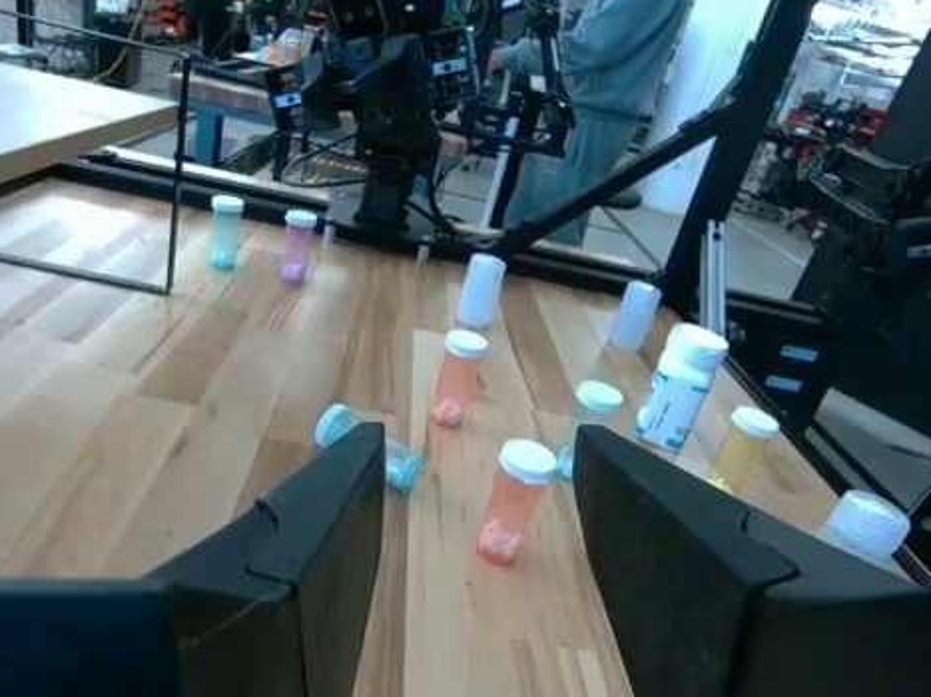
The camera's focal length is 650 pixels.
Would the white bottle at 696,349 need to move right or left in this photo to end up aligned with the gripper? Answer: Left
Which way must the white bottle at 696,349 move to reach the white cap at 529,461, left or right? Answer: Left
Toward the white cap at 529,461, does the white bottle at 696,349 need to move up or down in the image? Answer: Down
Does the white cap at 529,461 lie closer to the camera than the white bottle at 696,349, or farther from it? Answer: Closer
